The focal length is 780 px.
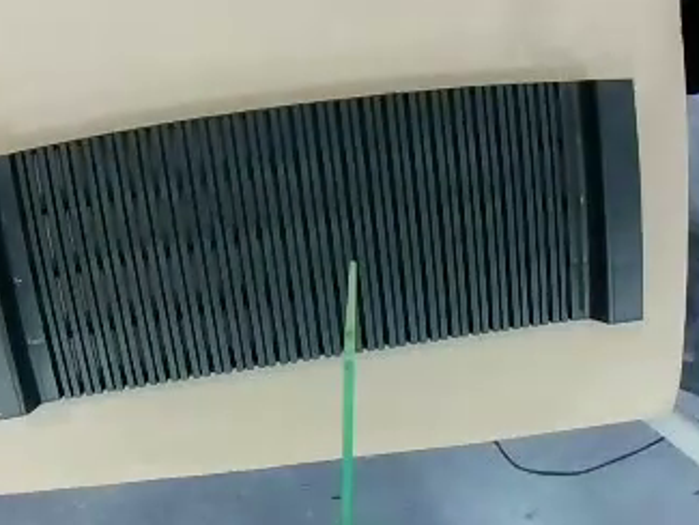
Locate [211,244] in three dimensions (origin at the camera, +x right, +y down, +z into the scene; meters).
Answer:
(-0.094, -0.014, 0.524)

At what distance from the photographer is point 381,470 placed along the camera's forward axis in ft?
5.158

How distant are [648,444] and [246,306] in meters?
1.420

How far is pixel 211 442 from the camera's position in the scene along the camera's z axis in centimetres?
56.3

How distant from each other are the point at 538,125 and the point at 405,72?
103 millimetres

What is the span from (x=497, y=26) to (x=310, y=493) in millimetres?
1192

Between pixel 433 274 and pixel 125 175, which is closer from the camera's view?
pixel 125 175

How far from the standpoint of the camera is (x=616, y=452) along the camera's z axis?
65.21 inches

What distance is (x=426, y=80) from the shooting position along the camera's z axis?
54.6 centimetres

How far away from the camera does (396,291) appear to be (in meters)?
0.546

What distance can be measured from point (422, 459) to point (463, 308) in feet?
3.601

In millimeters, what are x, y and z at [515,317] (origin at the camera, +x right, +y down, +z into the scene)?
(123, 39, 563)

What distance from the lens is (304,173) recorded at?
20.60 inches

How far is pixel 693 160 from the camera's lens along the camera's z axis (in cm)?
153.9

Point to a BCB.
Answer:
(349, 384)

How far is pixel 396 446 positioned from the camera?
58.9 cm

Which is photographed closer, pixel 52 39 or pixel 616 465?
pixel 52 39

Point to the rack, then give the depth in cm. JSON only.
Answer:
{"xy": [291, 233], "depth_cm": 52.9}

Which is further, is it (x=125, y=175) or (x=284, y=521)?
(x=284, y=521)
